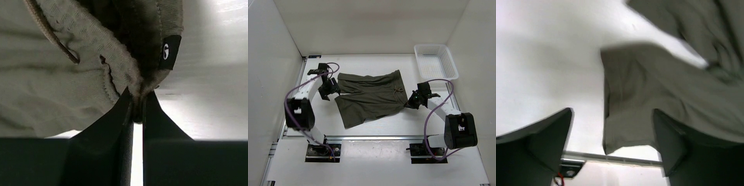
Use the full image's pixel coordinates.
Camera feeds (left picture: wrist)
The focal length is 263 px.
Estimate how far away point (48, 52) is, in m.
0.215
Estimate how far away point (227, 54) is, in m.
0.148
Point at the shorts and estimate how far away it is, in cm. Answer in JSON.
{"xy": [25, 51], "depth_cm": 23.0}
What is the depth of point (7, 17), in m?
0.223
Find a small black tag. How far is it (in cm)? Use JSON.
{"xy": [170, 51], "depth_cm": 14.6}
